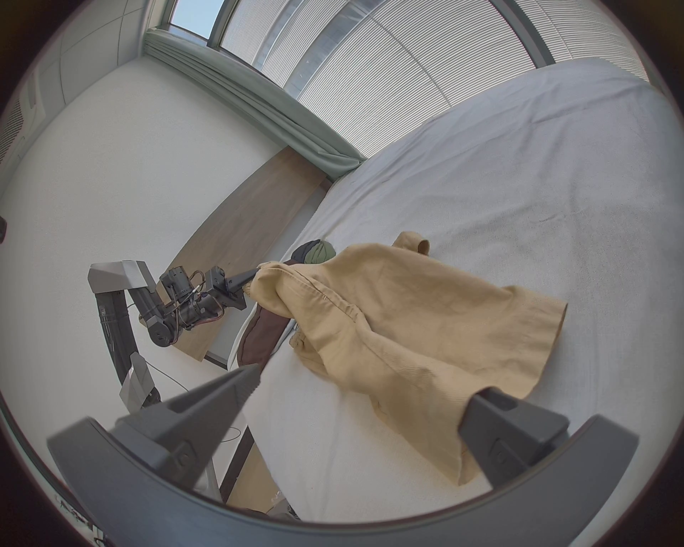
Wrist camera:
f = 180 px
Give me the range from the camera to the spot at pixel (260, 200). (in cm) About 104.6 centimetres.
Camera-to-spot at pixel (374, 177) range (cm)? 71.6 centimetres from the camera.
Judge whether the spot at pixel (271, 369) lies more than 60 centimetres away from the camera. no
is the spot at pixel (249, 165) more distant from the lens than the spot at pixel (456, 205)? yes
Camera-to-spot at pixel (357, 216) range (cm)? Maybe 58.0 centimetres.
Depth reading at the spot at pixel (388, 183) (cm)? Roughly 56.6 centimetres.
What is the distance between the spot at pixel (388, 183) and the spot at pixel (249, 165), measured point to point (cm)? approx 104.4 centimetres
